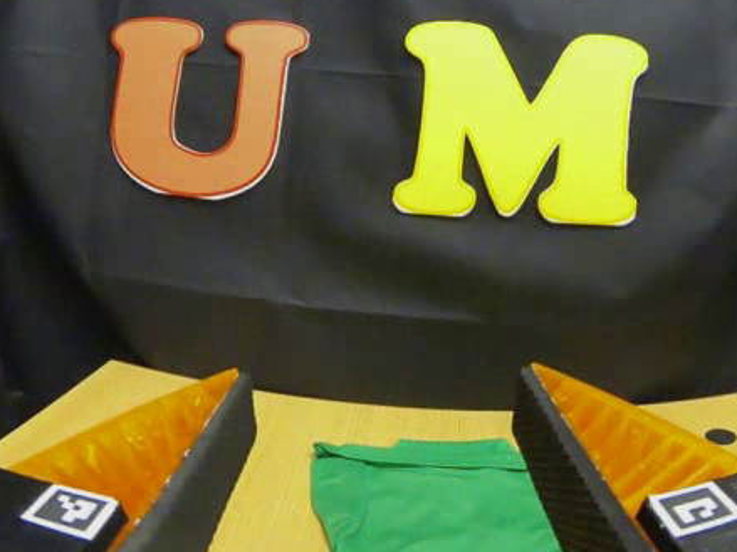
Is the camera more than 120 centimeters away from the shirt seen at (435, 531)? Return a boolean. false
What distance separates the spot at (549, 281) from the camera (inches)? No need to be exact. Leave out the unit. 28
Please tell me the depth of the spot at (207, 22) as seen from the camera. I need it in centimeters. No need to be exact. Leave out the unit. 67
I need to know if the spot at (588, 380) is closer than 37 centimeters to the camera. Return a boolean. false
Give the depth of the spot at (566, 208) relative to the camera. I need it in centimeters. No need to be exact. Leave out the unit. 69
